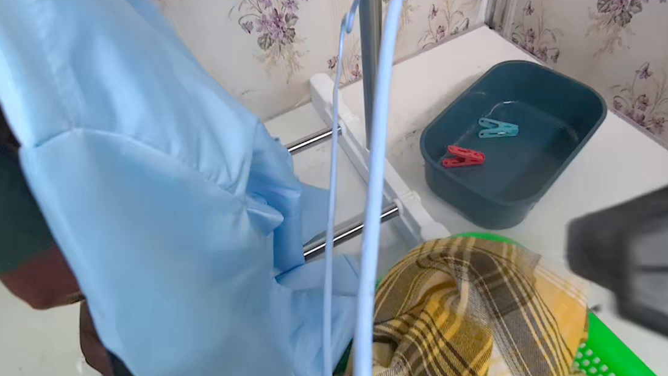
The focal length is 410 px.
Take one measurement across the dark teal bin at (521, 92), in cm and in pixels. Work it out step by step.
Real span: about 16.8 cm
Edge pixels: (458, 96), (557, 176)
Span in pixels = sqrt((557 - 458)^2 + (176 - 96)^2) = 127 px
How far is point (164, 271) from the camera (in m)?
0.173
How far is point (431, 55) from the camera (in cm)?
72.7
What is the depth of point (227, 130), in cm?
22.4
